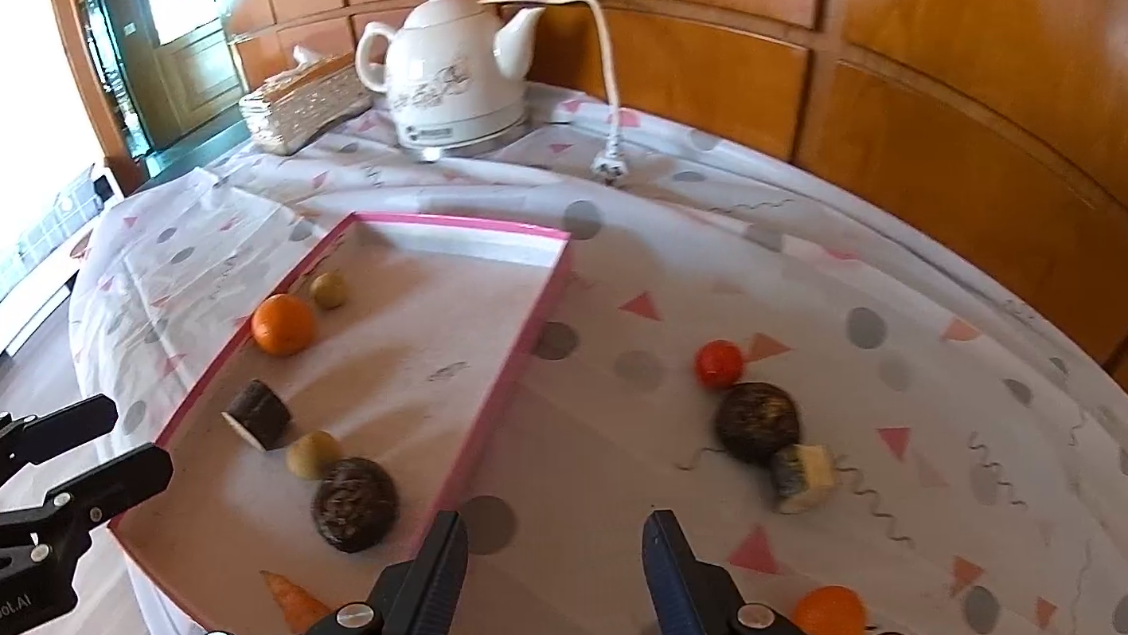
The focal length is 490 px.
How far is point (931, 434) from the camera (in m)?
0.24
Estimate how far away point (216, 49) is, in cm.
252.6
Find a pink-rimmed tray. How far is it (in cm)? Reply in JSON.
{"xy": [517, 362], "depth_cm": 26.2}
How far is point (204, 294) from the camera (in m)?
0.36
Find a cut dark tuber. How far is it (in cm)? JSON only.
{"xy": [260, 415], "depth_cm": 23.1}
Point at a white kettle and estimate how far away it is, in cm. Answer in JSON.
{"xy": [454, 71], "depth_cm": 39.2}
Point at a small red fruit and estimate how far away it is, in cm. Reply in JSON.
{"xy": [720, 363], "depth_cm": 25.6}
